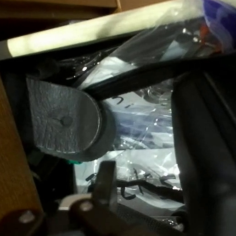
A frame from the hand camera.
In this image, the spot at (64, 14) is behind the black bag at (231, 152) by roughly 0.162 m.
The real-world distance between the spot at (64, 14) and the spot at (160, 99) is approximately 0.136 m.
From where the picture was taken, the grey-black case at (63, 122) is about 0.273 m away.
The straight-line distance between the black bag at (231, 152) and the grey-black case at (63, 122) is 0.148 m.
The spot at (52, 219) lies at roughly 0.117 m from the camera.
